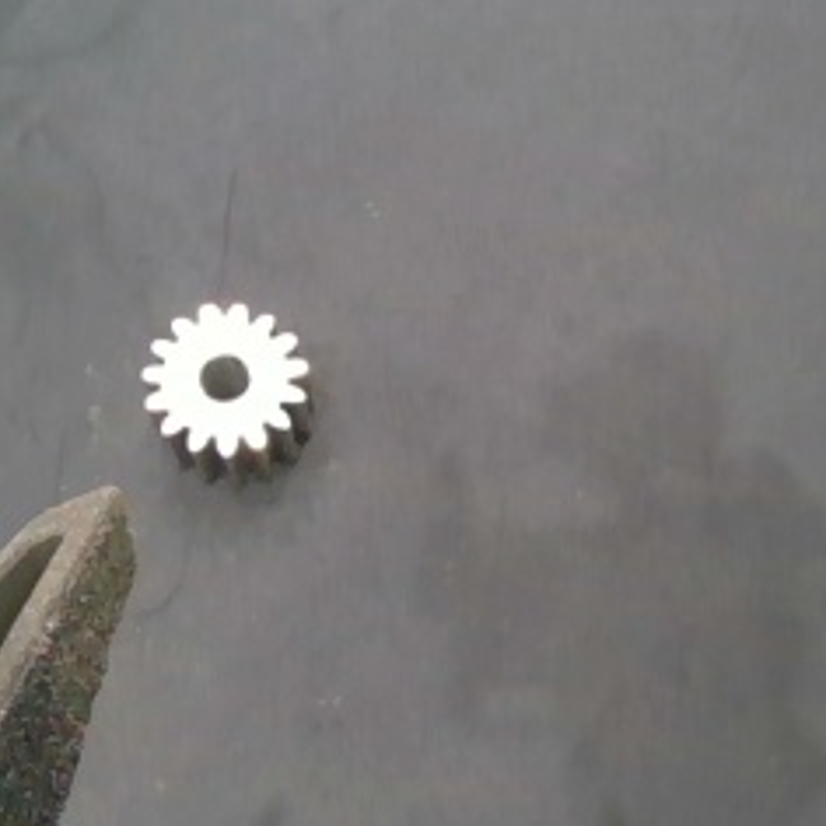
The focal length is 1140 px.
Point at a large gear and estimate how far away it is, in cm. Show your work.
Location: (225, 400)
Opposite edges: (222, 308), (233, 472)
Size in the image = sqrt((233 - 222)**2 + (472 - 308)**2) = 164 px
Physical size ~ 5.2 cm
Distance = focal length * physical size / size in the image = 1140 * 5.2 / 164 = 36.1 cm
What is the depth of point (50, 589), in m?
0.104
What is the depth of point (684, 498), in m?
0.380
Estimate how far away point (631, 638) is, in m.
0.367
